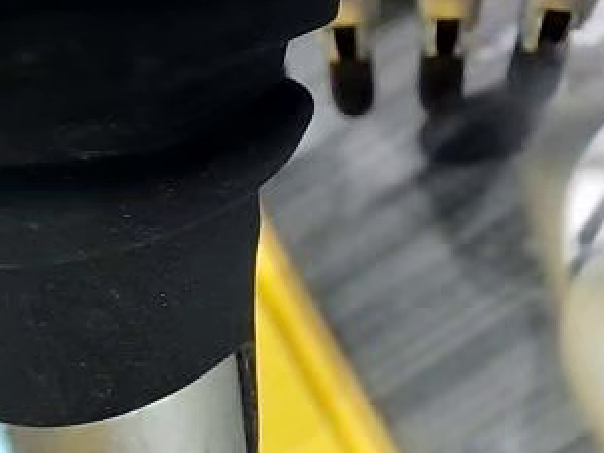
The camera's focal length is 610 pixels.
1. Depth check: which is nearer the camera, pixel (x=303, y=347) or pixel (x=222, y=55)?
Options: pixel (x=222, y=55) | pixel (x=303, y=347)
pixel (x=222, y=55)
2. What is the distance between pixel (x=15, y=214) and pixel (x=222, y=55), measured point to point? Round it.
2 cm
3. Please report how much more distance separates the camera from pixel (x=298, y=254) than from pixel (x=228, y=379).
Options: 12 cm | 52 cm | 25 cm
52 cm
